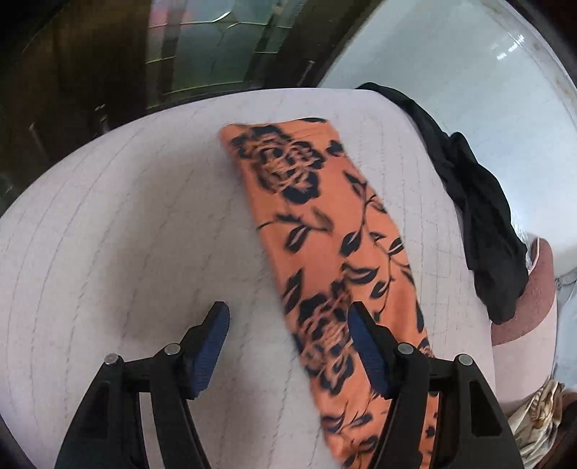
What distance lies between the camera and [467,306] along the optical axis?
0.21m

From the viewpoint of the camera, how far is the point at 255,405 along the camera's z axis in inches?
3.79

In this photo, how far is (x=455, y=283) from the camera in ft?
0.67

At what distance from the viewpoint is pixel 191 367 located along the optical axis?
0.07 meters

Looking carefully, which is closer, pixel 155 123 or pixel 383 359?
pixel 383 359

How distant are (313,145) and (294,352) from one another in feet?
0.48

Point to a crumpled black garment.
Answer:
(479, 216)

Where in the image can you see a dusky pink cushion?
[522, 310]

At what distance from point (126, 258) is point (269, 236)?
0.269ft

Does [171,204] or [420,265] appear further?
[420,265]

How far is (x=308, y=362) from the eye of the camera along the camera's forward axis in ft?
0.37

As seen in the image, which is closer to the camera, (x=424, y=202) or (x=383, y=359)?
(x=383, y=359)

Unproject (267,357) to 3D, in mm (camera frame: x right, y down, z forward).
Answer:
(-11, 58, 108)

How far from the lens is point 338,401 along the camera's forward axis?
0.11 m

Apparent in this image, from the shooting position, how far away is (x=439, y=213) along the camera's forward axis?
0.742 feet

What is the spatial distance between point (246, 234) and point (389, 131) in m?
0.25

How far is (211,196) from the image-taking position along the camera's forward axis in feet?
0.41

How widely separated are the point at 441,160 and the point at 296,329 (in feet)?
1.09

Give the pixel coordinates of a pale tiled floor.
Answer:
(450,47)

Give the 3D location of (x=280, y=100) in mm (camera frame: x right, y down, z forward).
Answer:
(-7, -144, 184)
